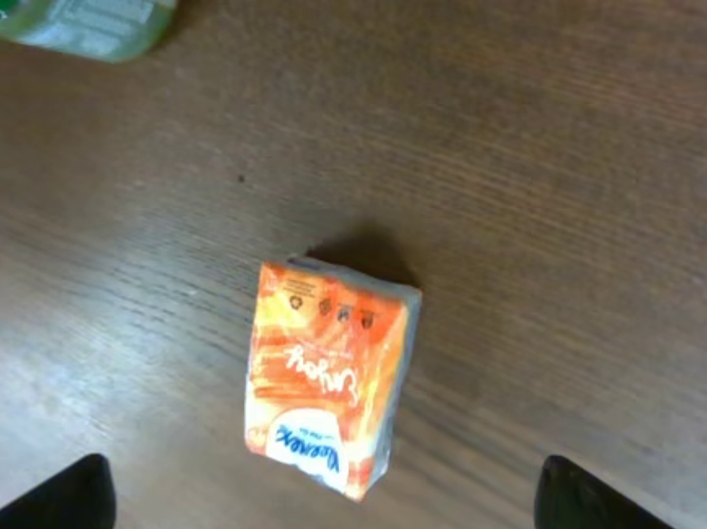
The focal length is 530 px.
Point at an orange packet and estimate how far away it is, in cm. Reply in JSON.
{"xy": [334, 316], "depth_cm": 16.8}
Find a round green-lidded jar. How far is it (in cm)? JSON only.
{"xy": [100, 30], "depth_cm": 17.8}
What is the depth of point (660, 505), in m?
0.164
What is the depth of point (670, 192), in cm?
14.7
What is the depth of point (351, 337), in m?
0.166
